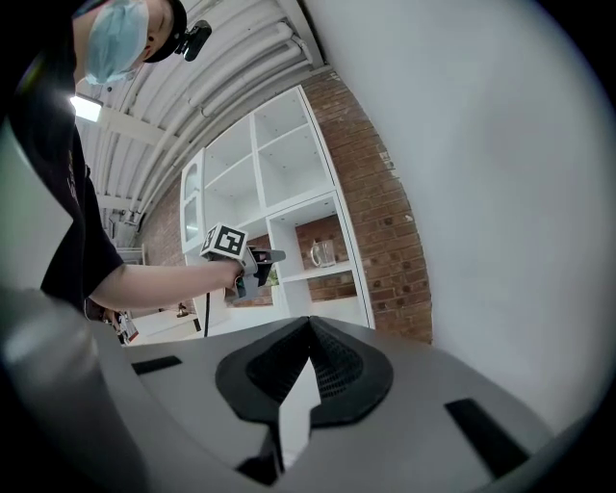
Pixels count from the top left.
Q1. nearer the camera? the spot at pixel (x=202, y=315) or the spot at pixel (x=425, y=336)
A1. The spot at pixel (x=425, y=336).

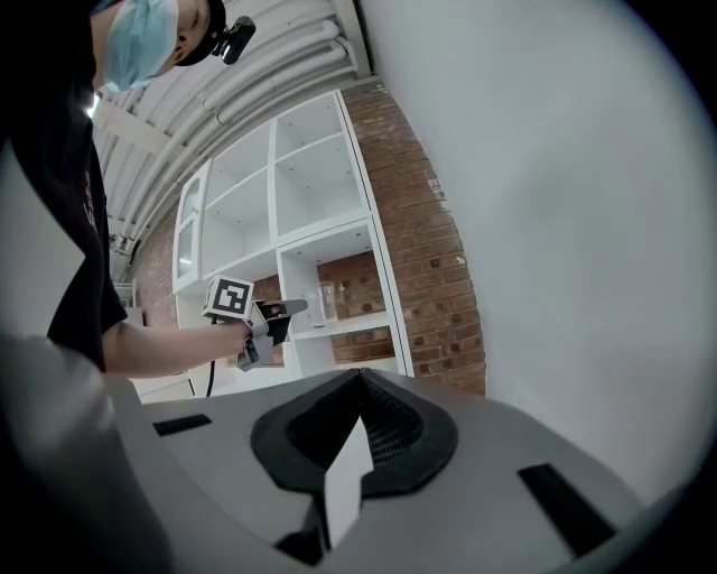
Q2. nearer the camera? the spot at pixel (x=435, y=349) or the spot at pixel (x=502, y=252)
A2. The spot at pixel (x=502, y=252).

